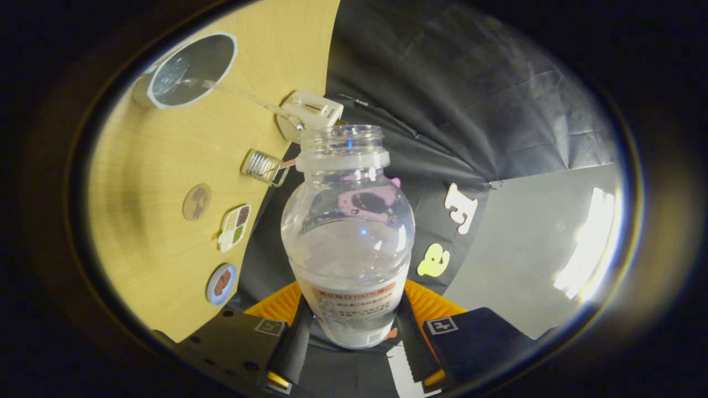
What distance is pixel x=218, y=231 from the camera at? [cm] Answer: 39.1
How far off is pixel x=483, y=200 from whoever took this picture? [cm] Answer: 112.0
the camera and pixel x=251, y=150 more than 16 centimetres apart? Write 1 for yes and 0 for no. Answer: 1
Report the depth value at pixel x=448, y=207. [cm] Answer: 103.1
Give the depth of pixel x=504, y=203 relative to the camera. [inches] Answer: 45.2
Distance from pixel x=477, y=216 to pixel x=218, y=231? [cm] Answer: 144.0
